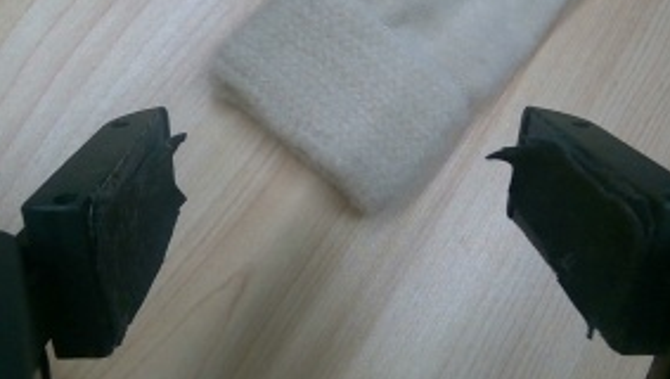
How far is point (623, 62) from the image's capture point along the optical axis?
0.201m

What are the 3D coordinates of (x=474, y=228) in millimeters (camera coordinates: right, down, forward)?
(47, 13, 177)

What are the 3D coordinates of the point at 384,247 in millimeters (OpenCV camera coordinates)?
(16, 19, 171)

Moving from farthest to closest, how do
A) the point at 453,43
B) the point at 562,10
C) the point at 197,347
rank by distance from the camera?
1. the point at 562,10
2. the point at 453,43
3. the point at 197,347

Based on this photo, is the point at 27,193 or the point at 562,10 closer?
the point at 27,193

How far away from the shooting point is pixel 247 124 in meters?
0.171

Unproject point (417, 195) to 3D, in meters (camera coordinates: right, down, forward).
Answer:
(0.028, 0.002, 0.176)

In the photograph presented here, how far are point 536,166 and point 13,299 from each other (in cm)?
8.7

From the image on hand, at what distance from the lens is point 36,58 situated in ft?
0.537

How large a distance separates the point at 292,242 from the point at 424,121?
0.189 ft

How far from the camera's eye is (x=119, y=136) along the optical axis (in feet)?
0.287

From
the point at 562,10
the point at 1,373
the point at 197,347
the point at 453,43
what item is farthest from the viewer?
the point at 562,10

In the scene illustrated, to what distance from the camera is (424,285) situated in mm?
171

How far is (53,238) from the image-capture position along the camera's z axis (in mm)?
69

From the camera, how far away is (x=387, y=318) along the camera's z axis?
0.166 m

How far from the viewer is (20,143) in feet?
0.516

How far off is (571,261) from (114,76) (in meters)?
0.146

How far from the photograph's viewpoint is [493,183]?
0.597ft

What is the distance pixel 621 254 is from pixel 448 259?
0.319ft

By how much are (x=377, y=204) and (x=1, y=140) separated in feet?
0.396

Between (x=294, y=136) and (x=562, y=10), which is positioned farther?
(x=562, y=10)

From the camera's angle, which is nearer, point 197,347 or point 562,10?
point 197,347

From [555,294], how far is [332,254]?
3.00 inches
